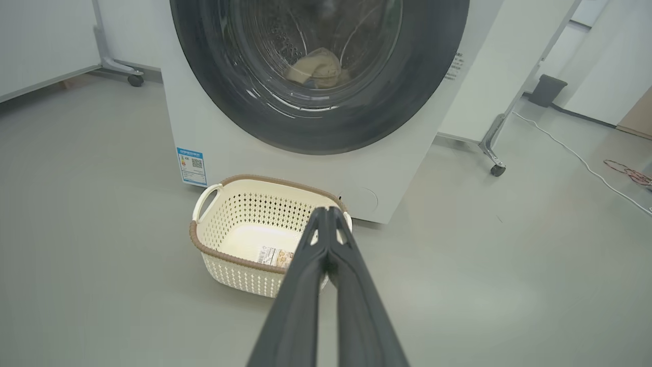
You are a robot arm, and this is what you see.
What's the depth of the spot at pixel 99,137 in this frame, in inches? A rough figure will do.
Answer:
around 33 in
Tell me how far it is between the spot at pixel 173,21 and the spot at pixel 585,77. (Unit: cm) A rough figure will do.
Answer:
around 429 cm
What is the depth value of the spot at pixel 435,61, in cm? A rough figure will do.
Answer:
around 42 cm
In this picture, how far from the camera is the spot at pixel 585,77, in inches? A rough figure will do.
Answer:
around 110 in
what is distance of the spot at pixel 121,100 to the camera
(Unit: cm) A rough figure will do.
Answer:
around 107 cm
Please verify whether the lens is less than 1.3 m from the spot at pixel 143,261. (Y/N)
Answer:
Y
